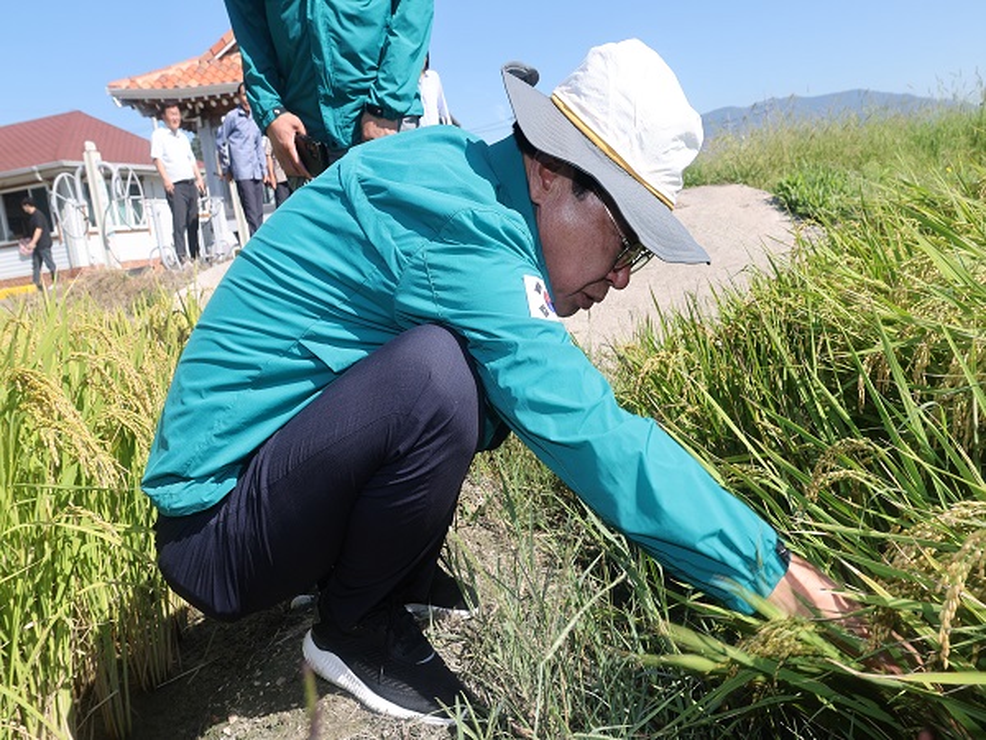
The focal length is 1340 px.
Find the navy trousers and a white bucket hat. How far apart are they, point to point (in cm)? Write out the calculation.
Navy trousers: at (340, 490), depth ≈ 155.6 cm
White bucket hat: at (620, 135), depth ≈ 148.3 cm
Difference across the image ≈ 51.1 cm
Depth difference = 155.6 − 148.3 = 7.3 cm
Total distance = √(difference across the image² + depth difference²) = √(51.1² + 7.3²) = 51.6 cm
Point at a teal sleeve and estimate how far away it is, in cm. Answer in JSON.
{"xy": [585, 416], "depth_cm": 136.1}
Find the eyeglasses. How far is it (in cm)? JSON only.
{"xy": [628, 250], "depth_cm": 153.4}
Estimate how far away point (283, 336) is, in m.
1.552
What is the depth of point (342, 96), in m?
2.206
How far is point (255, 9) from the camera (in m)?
2.303
